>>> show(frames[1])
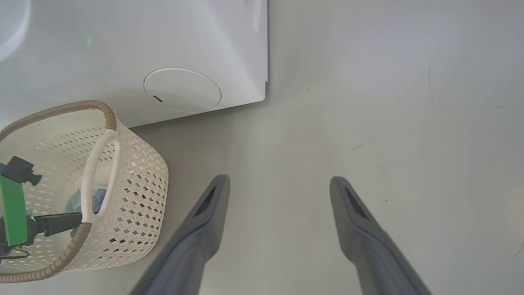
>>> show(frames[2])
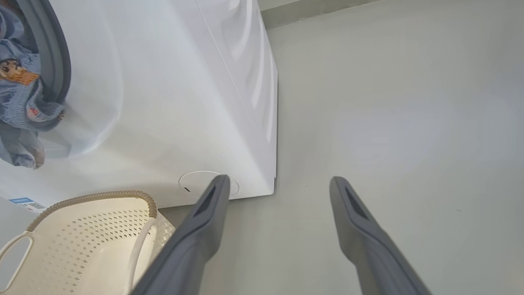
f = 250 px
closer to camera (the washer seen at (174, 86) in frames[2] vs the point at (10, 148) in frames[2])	The washer seen at (174, 86) in frames[2]
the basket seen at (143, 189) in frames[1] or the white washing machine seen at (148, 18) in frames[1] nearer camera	The white washing machine
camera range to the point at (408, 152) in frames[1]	0.296 m
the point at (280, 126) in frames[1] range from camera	0.370 m
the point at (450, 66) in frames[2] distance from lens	0.527 m
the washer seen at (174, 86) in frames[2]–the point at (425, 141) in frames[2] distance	0.433 m
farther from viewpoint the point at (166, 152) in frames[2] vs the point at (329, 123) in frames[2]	The point at (329, 123) in frames[2]
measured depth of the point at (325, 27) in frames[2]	0.768 m
